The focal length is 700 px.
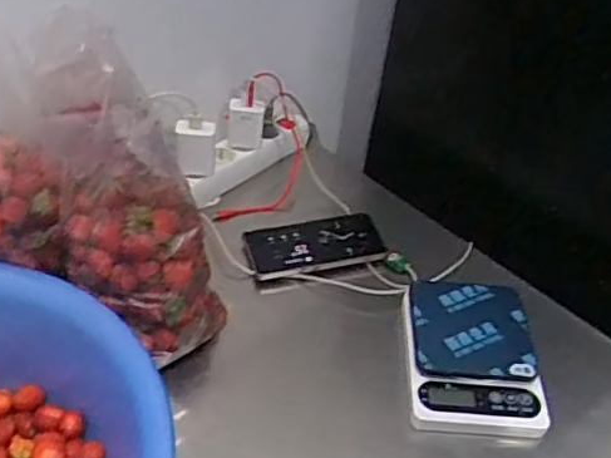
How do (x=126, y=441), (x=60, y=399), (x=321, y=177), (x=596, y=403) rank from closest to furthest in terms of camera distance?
(x=126, y=441) < (x=60, y=399) < (x=596, y=403) < (x=321, y=177)

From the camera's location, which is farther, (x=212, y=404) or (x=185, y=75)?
(x=185, y=75)

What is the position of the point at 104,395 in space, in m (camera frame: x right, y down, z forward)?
(-0.175, 0.145, 0.612)

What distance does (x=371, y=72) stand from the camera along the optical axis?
0.925 m

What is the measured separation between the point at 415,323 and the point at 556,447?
0.186 meters

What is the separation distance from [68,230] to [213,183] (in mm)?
293

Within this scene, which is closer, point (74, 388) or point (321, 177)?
point (74, 388)

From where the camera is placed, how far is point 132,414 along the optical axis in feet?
1.905

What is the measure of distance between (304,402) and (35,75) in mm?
404

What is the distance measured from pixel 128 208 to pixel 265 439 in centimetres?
25.6

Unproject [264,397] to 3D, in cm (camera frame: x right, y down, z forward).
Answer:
(-4.2, 17.1, 71.6)

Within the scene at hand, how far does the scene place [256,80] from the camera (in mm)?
919

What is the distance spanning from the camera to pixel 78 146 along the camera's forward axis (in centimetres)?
58.1

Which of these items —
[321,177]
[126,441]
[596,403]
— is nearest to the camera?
[126,441]

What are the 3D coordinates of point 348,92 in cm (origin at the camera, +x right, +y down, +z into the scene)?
(5.9, -18.8, 97.2)

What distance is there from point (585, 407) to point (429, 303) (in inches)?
7.66

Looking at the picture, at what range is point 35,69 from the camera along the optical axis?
637 millimetres

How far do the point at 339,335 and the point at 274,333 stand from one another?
7.3cm

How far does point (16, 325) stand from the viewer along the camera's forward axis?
0.632 m

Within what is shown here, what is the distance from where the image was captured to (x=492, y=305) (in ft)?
2.563

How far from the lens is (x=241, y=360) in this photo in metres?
0.738

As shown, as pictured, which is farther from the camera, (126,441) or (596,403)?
(596,403)

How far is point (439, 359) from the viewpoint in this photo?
72.2cm
